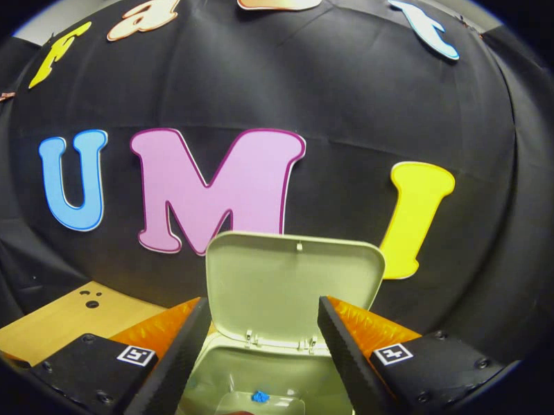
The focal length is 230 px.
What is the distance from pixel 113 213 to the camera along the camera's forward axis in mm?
431

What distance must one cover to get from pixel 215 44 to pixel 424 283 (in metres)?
0.766

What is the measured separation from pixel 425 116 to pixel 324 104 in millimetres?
206

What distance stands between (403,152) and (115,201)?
61.8 cm

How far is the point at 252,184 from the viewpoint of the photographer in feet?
1.281

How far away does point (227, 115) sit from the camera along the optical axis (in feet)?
1.175

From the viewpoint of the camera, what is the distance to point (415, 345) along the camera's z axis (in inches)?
2.49

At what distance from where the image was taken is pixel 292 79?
13.11 inches

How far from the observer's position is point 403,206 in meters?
0.379

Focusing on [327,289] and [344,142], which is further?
[344,142]

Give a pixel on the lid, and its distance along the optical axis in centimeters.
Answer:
(290, 283), 21.7 centimeters

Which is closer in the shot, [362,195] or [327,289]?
[327,289]

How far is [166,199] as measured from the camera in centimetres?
40.9

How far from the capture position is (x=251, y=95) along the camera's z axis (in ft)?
1.135

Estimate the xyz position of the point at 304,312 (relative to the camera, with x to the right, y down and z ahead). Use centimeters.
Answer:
(3.3, 13.3, 22.5)

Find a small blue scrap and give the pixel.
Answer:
(260, 396)

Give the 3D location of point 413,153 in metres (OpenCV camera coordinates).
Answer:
(0.257, -0.113, 0.350)

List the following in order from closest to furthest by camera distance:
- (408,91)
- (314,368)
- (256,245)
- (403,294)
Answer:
1. (256,245)
2. (314,368)
3. (408,91)
4. (403,294)

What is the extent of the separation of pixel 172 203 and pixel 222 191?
112 millimetres
